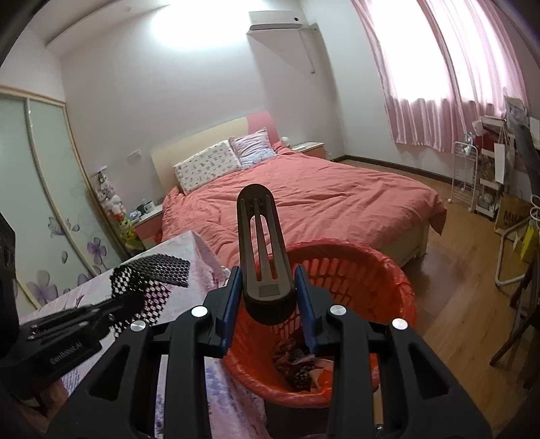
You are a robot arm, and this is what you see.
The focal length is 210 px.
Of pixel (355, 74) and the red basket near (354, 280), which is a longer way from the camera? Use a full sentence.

Of pixel (355, 74) and the red basket near (354, 280), the more remote from the camera is pixel (355, 74).

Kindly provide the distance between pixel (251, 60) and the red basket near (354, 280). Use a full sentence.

Pixel (251, 60) and the red basket near (354, 280) sit about 2.71 meters from each other.

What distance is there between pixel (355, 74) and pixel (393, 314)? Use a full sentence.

The vector from pixel (355, 74) to pixel (393, 314) has a length of 2.84 meters.

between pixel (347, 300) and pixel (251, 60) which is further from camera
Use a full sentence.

Between pixel (347, 300) and pixel (251, 60), the more distant from the lens is pixel (251, 60).

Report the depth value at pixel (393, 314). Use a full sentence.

The camera sees pixel (393, 314) at a depth of 0.24 meters.

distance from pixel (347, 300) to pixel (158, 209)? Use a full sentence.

Measured in 3D, the distance from pixel (347, 300) to pixel (158, 209) is 2.06 meters.

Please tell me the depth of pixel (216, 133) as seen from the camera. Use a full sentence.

In this image, the depth of pixel (216, 133) is roughly 2.13 meters.

